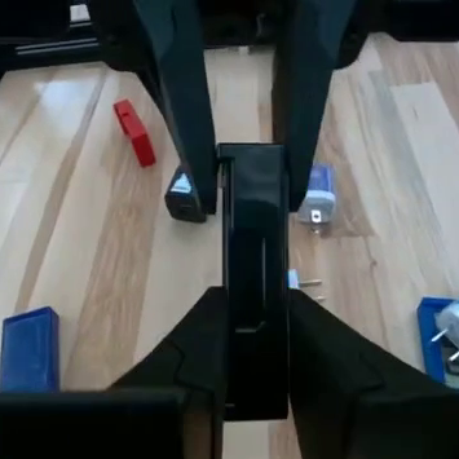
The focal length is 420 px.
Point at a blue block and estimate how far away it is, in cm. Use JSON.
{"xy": [29, 360], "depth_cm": 27.1}
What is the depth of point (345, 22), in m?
0.106
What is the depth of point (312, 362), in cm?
7.6
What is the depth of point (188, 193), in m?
0.322
